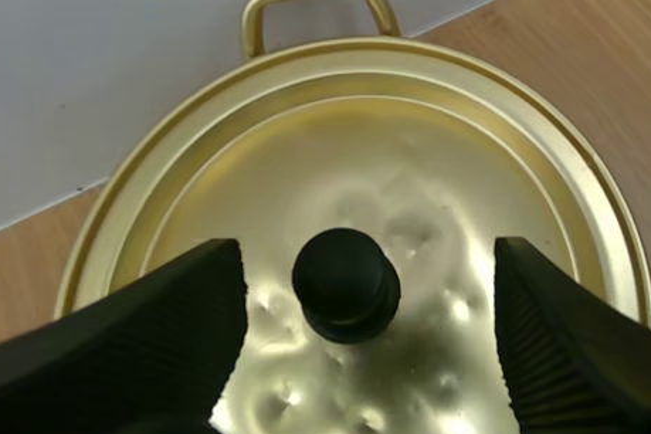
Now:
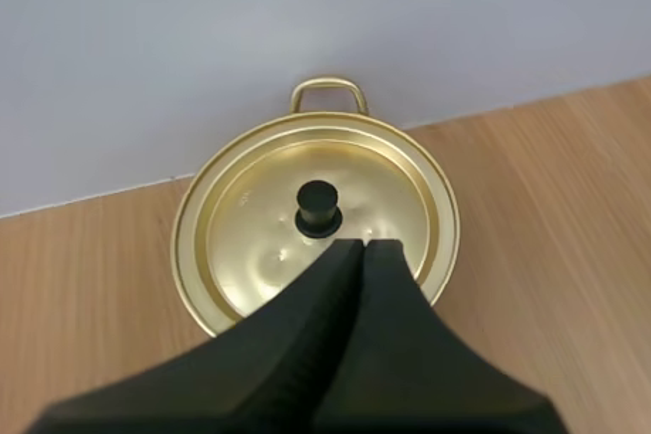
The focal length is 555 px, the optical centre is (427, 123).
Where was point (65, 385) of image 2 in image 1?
out of view
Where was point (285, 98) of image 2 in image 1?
[228, 25]
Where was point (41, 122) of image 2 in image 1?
out of view
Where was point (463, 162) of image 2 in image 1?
[551, 62]
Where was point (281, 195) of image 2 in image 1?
[266, 238]
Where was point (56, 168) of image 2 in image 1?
out of view
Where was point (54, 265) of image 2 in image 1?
out of view
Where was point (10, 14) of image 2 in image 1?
out of view
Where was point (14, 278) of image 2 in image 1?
out of view
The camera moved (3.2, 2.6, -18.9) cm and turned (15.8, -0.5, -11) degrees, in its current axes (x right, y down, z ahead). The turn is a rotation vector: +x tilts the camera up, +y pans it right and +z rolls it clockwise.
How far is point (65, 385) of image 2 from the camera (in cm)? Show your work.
In image 1: out of view, so can't triangulate
Depth: about 33.4 cm
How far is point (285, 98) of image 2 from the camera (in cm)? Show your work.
In image 1: (228, 25)
Lens distortion: small
Without the rotation = (228, 25) rotated by (-15.8, 0.5, 11) degrees = (245, 143)
Shift in y = 143 - 98 = 45 px
Pixels from centre = 143 - 123 = 20 px
Depth = (focal length * move down - pixels from centre * move ahead) / shift = (555 * 2.6 - 20 * (-18.9)) / 45 = (1443 - (-378)) / 45 = 1821 / 45 = 40.5 cm
